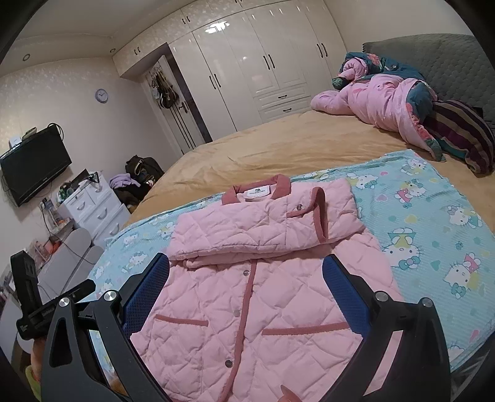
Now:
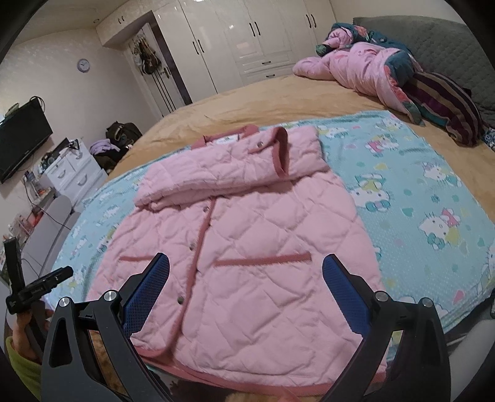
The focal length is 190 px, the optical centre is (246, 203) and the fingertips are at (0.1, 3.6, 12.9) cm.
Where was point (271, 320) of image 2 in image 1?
[318, 380]
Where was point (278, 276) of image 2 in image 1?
[324, 343]
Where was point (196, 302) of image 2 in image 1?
[246, 367]
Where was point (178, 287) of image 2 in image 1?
[226, 353]
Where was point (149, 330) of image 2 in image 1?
[196, 389]
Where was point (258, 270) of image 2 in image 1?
[306, 339]
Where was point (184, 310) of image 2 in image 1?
[234, 374]
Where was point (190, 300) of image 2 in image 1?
[239, 364]
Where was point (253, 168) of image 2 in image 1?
[294, 234]
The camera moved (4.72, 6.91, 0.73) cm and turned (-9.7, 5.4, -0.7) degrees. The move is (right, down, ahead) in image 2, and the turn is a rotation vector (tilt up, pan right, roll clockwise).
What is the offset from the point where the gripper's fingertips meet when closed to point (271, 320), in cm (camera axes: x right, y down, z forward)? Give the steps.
Same point in image 1: (318, 380)
Lens distortion: too large to triangulate
Estimated depth ≈ 18.5 cm
Right of the camera ≈ 2.9 cm
Down from the camera ≈ 13.3 cm
From the fingertips = (right, down, depth) - fingertips = (2.9, 13.3, 18.5) - (0.1, 3.6, 12.9) = (2.8, 9.7, 5.6) cm
Would closing now pinch that exact spot? no
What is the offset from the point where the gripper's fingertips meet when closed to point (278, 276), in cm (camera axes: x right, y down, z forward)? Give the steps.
Same point in image 1: (324, 343)
Lens distortion: too large to triangulate
Estimated depth ≈ 22.8 cm
Right of the camera ≈ 4.1 cm
Down from the camera ≈ 9.4 cm
From the fingertips = (right, down, depth) - fingertips = (4.1, 9.4, 22.8) - (0.1, 3.6, 12.9) = (4.0, 5.8, 9.9) cm
Would closing now pinch that exact spot? no
